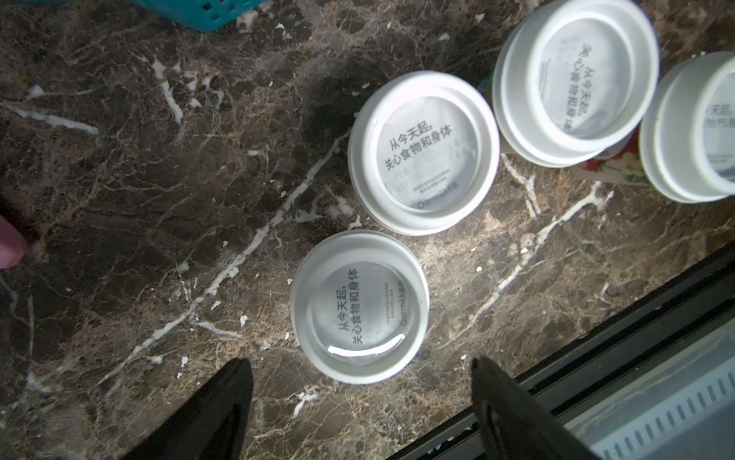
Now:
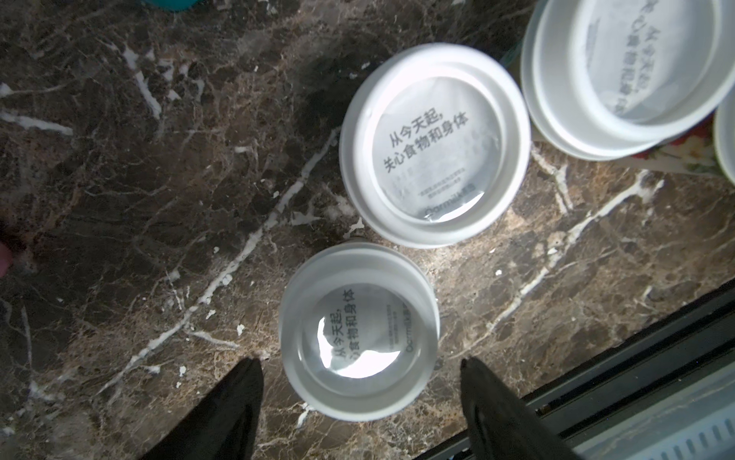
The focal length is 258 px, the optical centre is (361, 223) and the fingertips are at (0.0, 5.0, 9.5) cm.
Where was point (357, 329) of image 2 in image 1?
[359, 304]
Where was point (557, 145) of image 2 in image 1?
[522, 154]
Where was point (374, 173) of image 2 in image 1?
[378, 170]
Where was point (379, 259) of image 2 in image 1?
[380, 241]
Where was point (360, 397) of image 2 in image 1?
[362, 365]
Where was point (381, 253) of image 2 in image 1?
[381, 238]
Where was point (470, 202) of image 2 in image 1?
[454, 196]
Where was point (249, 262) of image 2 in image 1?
[255, 255]
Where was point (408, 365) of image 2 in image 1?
[402, 335]
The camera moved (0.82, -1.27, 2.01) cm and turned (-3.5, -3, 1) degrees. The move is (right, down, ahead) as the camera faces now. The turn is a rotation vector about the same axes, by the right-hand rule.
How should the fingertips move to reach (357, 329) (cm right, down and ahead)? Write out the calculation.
In image 1: (359, 304)
Lens distortion: small
Without the rotation = (359, 304) rotated by (3.5, 3, -1) degrees = (374, 287)
Disparity in y = 287 - 329 = -42 px
Pixels from centre = 287 - 223 = 64 px
Depth = (focal length * move down - pixels from centre * move ahead) / disparity = (258 * (-1.27) - 64 * 2.01) / (-42) = (-327.66 - 128.64) / (-42) = -456.3 / (-42) = 10.9 cm
Right of the camera ~ -0.1 cm
Down from the camera ~ 4.2 cm
From the fingertips = (right, down, depth) - fingertips = (-0.1, 4.2, 10.9) - (0.0, 5.0, 9.5) = (-0.1, -0.8, 1.4) cm
Is that point where the fingertips would close? no
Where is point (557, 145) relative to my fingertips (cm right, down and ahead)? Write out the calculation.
In image 1: (522, 154)
Lens distortion: small
Without the rotation = (522, 154) rotated by (3.5, 3, -1) degrees = (543, 131)
Disparity in x = 543 - 557 = -14 px
Pixels from centre = 543 - 361 = 182 px
Depth = (focal length * move right - pixels from centre * move ahead) / disparity = (258 * 0.82 - 182 * 2.01) / (-14) = (211.56 - 365.82) / (-14) = -154.26 / (-14) = 11.0 cm
Right of the camera ~ 8.4 cm
Down from the camera ~ -3.1 cm
From the fingertips = (right, down, depth) - fingertips = (8.4, -3.1, 11.0) - (0.0, 5.0, 9.5) = (8.4, -8.1, 1.5) cm
Is that point where the fingertips would close? no
